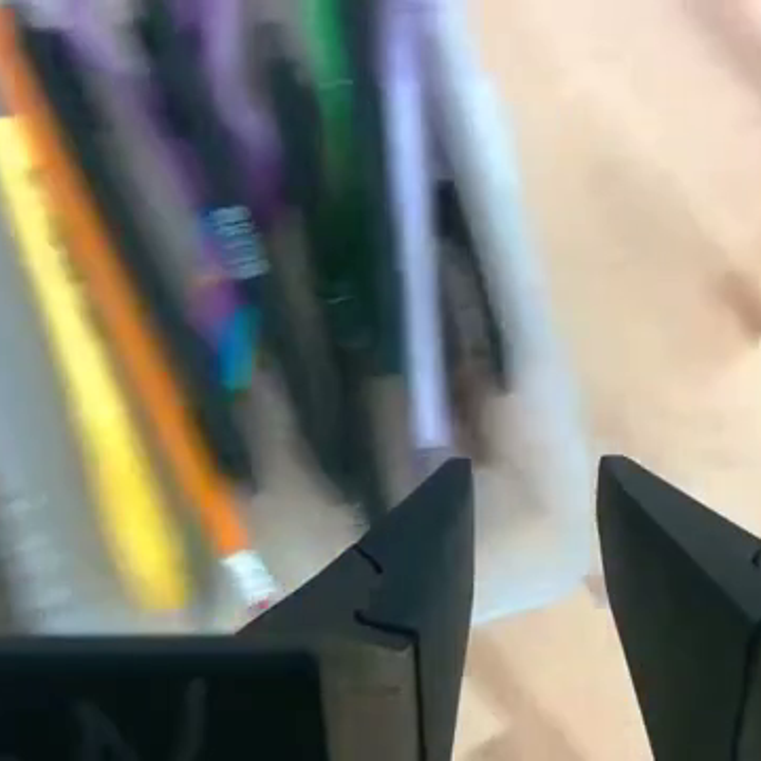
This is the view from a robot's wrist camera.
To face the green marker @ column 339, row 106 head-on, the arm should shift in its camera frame up.
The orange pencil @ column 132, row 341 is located 5.3 inches from the end effector's fingertips.
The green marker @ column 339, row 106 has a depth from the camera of 7.0 inches.
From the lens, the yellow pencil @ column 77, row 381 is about 7.2 inches away.
